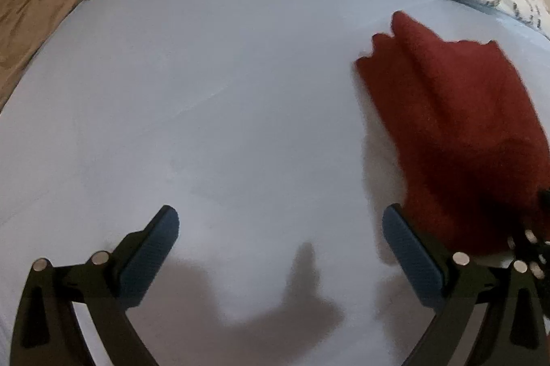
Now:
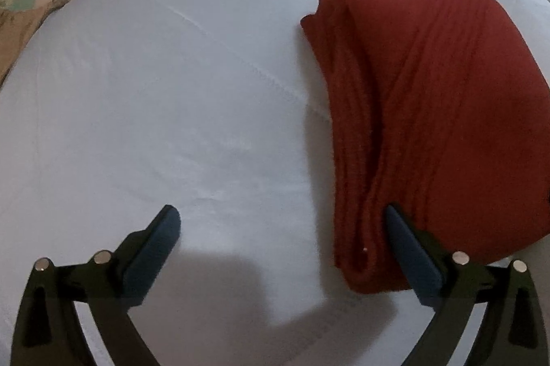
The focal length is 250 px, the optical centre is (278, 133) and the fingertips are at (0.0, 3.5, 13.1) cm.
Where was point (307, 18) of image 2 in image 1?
[361, 60]
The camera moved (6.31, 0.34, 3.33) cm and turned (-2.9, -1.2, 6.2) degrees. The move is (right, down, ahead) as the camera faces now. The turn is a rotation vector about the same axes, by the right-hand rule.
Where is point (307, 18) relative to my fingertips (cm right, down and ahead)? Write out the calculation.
In image 1: (361, 60)
Lens distortion: too large to triangulate
Depth by eye: about 22.4 cm
Right of the camera: about 2.7 cm
Down from the camera: about -11.1 cm
From the fingertips = (right, down, depth) - fingertips = (2.7, -11.1, 22.4) - (0.0, 3.5, 13.1) = (2.7, -14.6, 9.3) cm
Between the fingers? no
